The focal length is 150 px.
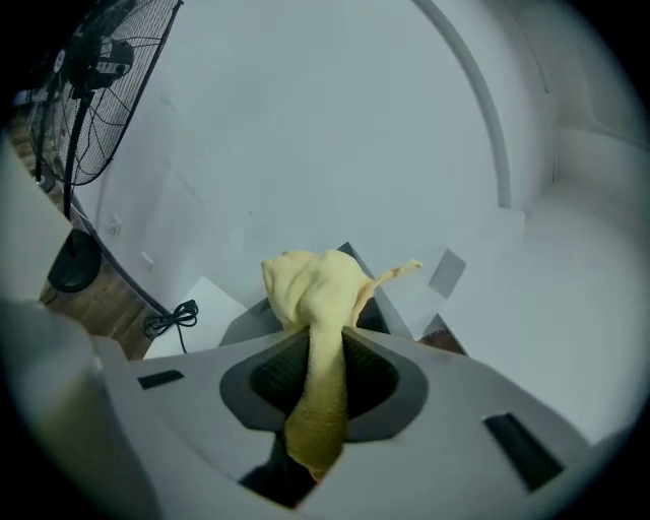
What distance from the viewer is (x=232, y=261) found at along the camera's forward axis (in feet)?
1.862

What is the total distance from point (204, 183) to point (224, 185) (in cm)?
8.2

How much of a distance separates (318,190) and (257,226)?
25.3cm

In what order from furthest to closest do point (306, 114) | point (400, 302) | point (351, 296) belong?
point (400, 302)
point (306, 114)
point (351, 296)

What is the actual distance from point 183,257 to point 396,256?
950 mm

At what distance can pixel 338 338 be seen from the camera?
0.329 ft

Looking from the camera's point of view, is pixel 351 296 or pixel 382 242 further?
pixel 382 242

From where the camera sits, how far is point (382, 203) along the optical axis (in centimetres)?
53.6

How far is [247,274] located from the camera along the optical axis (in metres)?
0.601

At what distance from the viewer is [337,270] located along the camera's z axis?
0.118 meters

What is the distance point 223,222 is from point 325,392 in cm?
59.8

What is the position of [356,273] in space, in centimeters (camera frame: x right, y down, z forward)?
(2.5, 1.4, 12.1)

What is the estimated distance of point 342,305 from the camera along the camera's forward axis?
4.24 inches

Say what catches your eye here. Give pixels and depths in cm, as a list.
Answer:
- crumpled yellow cloth (313, 295): 11.0 cm

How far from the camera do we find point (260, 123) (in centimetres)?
36.6

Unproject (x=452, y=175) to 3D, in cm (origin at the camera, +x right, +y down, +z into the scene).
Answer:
(53.9, -34.5, 49.6)

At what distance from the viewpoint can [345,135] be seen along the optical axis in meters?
0.414

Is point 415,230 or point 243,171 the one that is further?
point 415,230
